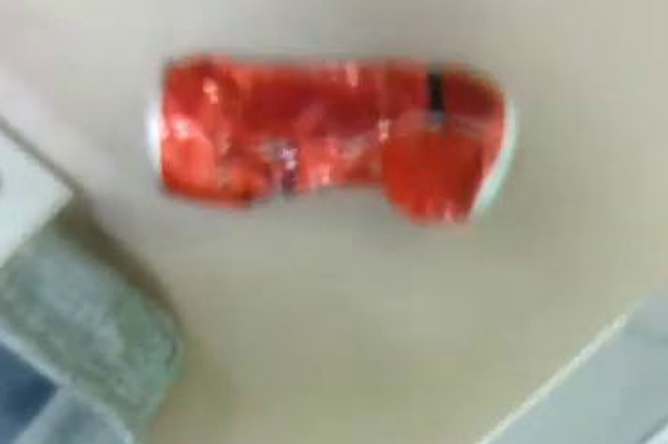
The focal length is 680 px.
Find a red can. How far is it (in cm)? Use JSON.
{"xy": [324, 134], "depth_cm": 22.7}
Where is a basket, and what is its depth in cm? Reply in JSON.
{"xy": [66, 363], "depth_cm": 20.7}
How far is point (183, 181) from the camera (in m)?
0.223
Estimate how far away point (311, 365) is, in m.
0.301
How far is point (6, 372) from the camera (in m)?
0.278
